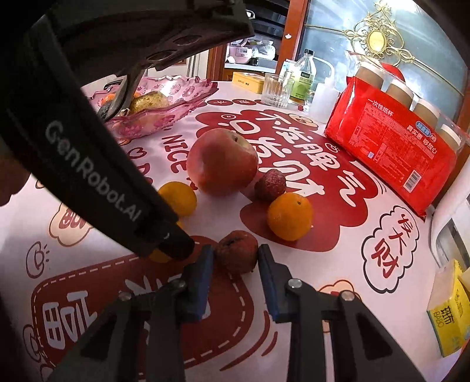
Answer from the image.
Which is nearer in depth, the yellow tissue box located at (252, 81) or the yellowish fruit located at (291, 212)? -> The yellowish fruit
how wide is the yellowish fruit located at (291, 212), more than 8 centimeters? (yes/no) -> No
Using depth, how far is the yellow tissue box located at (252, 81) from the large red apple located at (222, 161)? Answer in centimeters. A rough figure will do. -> Roughly 52 centimeters
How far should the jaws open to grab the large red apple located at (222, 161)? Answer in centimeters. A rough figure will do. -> Roughly 6 centimeters
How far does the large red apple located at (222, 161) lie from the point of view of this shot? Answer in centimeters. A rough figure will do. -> Roughly 14 centimeters
